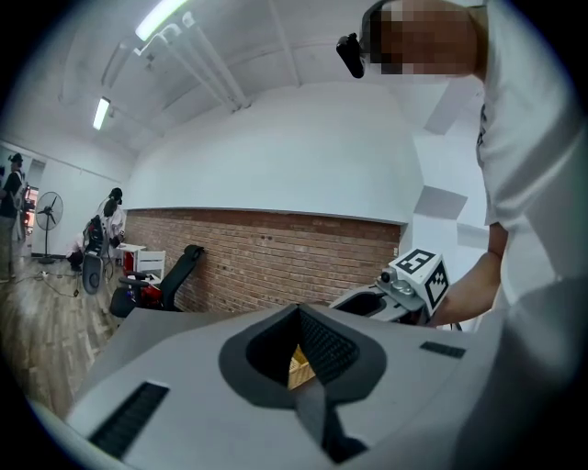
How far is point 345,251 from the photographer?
1070 millimetres

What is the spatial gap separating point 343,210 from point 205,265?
1.510 m

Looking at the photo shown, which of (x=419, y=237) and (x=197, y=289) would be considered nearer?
(x=419, y=237)

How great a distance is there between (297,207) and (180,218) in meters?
1.659

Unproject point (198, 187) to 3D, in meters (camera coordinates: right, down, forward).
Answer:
(-1.092, -0.543, 1.347)

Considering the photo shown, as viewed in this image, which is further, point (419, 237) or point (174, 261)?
point (174, 261)

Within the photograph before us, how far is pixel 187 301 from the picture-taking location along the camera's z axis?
142.7 cm

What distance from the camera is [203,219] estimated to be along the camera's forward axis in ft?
4.738

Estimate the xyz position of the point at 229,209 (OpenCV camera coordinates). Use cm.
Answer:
(-64.5, -25.2, 127.2)

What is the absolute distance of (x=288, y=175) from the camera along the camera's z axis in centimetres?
109.3

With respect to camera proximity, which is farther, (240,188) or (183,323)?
(240,188)

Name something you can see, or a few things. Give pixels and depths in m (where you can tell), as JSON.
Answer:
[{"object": "box", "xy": [298, 365]}, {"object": "black chair", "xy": [170, 274], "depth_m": 1.193}]

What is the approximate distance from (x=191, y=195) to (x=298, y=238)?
133.8 centimetres

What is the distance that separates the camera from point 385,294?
0.648 ft

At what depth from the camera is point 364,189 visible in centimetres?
94.4

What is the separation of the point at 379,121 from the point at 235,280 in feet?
6.770

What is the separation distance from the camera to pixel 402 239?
0.927 metres

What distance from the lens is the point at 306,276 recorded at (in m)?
1.125
